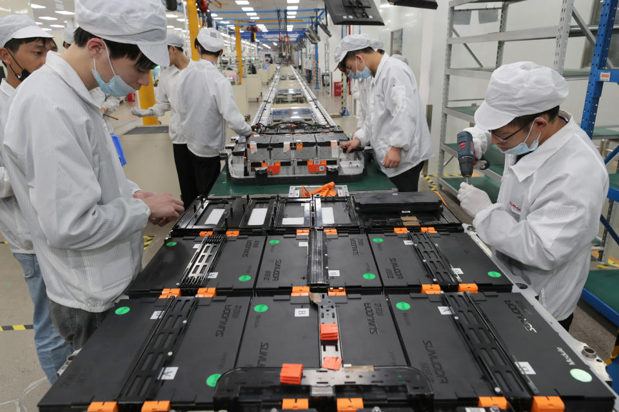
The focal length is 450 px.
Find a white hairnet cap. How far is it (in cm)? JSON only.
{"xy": [520, 93], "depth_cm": 133.6}
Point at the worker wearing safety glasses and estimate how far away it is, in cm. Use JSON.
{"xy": [539, 186], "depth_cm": 137.2}
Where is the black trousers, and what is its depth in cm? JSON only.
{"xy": [185, 173], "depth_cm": 338.9}
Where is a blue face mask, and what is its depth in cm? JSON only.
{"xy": [113, 83], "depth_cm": 121.6}
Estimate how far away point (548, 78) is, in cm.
132.7
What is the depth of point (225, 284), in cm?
130.5
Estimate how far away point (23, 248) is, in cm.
162.4
